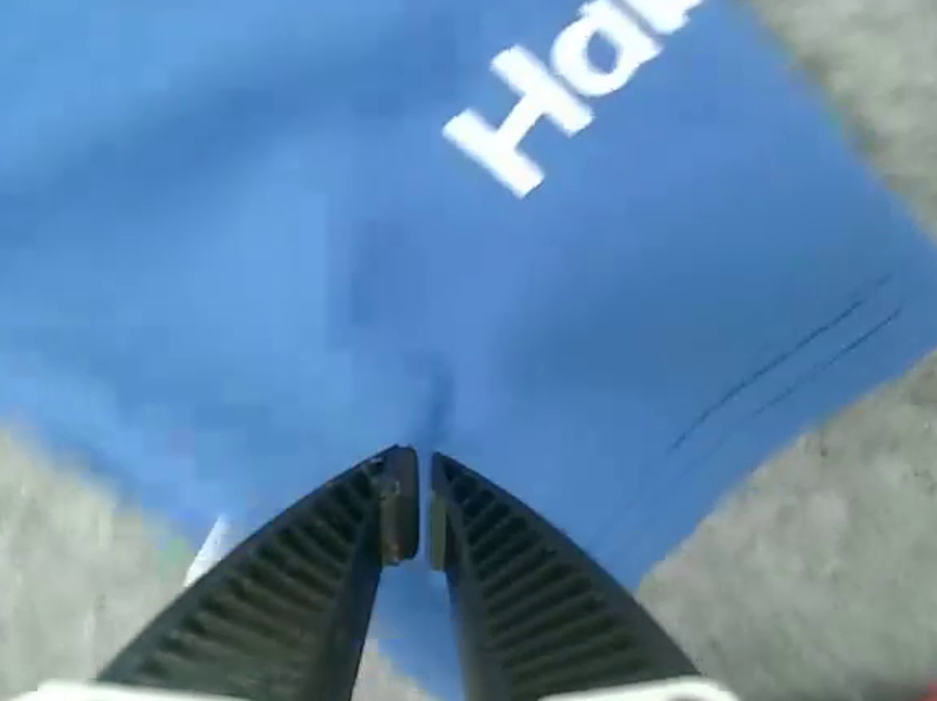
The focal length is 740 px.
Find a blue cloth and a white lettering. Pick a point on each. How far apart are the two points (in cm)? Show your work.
Blue cloth: pixel (340, 203), depth ≈ 14.2 cm
White lettering: pixel (587, 75), depth ≈ 13.8 cm
Difference in the image plane ≈ 5.2 cm
Depth difference = 14.2 - 13.8 = 0.4 cm
Straight-line distance = √(difference in the image plane² + depth difference²) = √(5.2² + 0.4²) = 5.2 cm
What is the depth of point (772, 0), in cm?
13.1
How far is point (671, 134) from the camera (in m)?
0.14
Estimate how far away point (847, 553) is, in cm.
18.0
